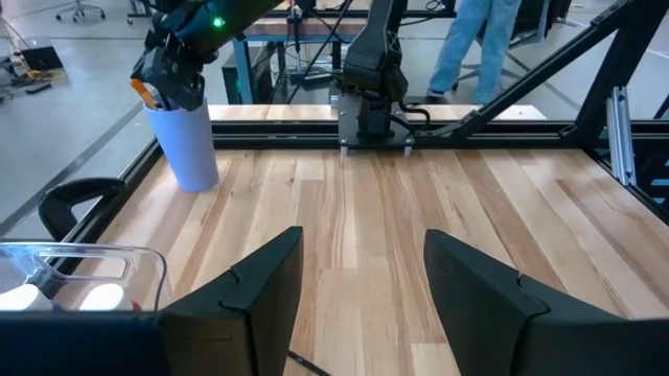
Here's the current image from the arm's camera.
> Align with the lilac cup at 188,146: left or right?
Left, judging by the image.
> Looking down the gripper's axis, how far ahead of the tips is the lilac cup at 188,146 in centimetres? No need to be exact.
34 centimeters forward.
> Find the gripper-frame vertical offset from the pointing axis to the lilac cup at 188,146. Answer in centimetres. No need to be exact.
Move 4 centimeters down.
